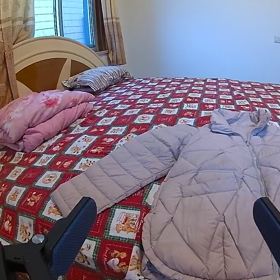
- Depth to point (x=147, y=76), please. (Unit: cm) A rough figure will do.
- Depth: 252 cm.
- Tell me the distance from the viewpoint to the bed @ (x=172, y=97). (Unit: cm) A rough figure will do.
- Roughly 111 cm.
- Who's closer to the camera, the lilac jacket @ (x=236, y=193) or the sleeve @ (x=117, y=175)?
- The lilac jacket is closer.
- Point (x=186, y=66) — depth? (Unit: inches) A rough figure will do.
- The camera is 91 in from point (x=186, y=66).
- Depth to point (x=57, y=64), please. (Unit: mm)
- Close to 1365 mm.
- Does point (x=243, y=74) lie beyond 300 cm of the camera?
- No
